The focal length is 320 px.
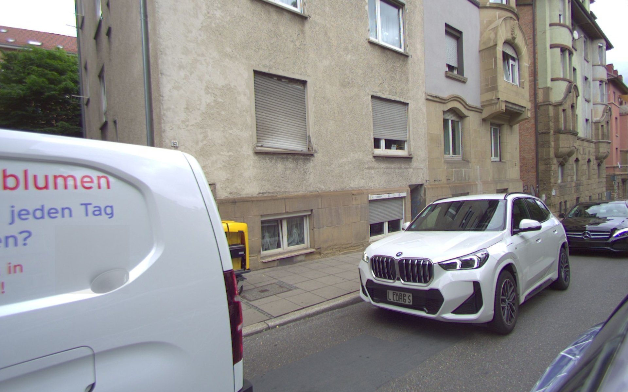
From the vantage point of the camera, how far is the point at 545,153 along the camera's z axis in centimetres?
2009

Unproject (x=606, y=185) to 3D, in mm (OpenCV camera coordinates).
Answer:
(27322, -586, 29872)

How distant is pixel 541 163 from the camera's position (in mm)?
20278

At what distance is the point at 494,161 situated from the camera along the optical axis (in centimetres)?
1459

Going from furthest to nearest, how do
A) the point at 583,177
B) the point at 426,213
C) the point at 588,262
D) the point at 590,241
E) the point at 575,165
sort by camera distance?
1. the point at 583,177
2. the point at 575,165
3. the point at 590,241
4. the point at 588,262
5. the point at 426,213

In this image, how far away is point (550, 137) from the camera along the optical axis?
19798mm

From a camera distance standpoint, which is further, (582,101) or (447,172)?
(582,101)

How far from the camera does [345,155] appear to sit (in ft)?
28.2

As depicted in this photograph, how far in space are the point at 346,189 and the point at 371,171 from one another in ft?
3.75

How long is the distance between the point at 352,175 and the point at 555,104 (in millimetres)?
18745

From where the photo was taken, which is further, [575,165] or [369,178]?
[575,165]

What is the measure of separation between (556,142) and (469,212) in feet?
63.1

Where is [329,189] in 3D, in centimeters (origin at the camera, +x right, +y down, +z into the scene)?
(49, -6, 819)

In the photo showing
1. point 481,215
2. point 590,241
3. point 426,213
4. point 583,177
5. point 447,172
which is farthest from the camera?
point 583,177

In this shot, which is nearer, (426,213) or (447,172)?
(426,213)

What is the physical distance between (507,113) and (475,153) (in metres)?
3.86

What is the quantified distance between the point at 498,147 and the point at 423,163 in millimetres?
7437

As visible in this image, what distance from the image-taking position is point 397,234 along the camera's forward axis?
4.85 meters

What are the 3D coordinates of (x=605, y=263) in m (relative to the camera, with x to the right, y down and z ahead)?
(6.58, 1.53, 7.23)

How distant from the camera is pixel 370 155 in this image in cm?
921

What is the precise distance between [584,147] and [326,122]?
2580 centimetres

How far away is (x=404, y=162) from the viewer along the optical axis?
10250mm

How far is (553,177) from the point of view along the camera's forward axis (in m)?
19.8
